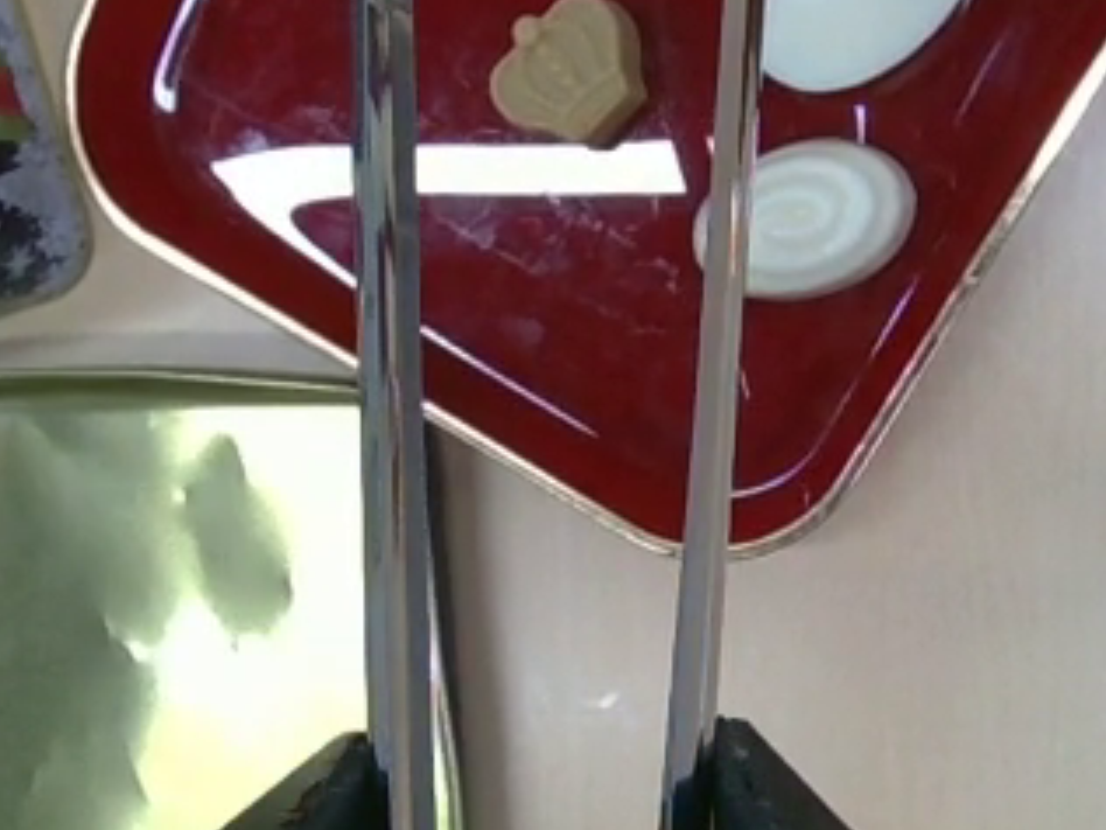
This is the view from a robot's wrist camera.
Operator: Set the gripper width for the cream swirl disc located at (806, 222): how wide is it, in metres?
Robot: about 0.03 metres
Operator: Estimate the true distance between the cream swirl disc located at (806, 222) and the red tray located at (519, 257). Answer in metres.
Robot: about 0.06 metres
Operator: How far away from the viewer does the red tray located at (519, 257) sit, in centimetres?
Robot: about 26 centimetres
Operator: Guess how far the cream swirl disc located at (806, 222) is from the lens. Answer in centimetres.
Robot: about 23 centimetres
